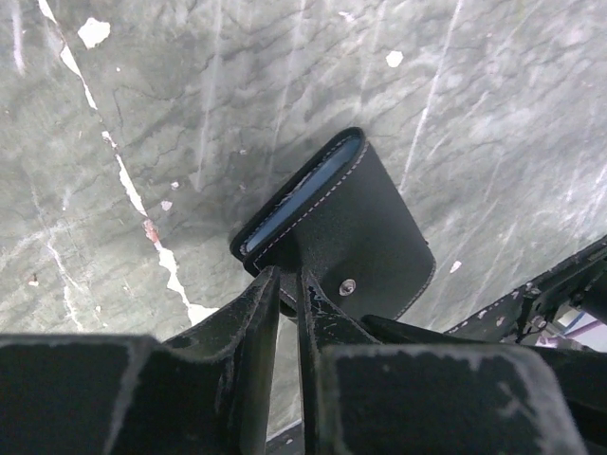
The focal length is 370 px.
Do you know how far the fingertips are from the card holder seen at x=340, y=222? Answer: ~28 millimetres
